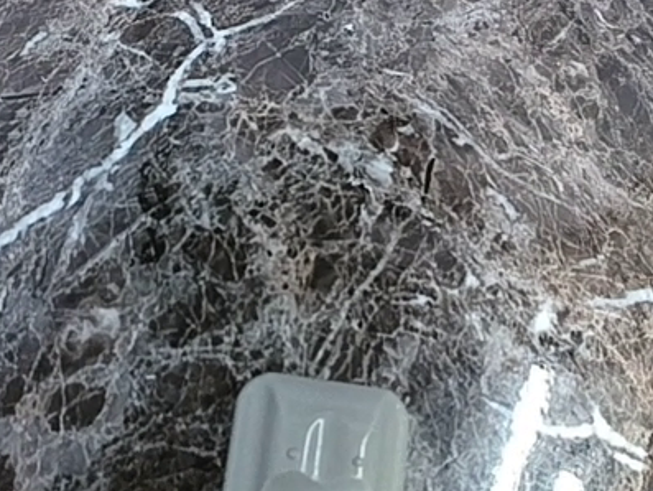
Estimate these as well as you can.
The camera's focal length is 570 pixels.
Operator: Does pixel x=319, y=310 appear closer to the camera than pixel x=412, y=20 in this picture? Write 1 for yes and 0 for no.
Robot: 1
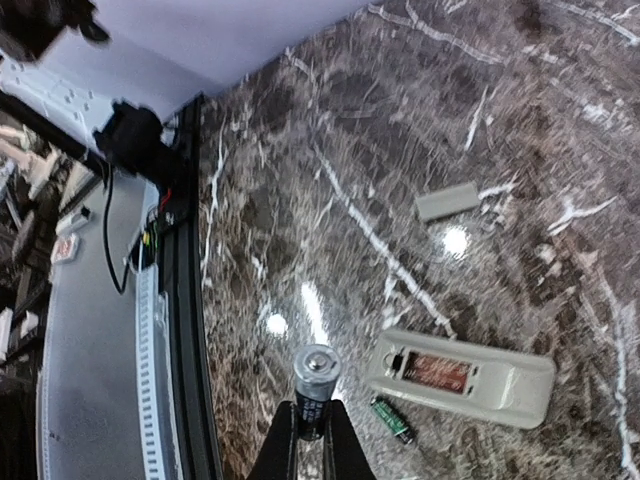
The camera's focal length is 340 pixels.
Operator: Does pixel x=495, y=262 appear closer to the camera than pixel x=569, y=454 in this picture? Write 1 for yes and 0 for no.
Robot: 0
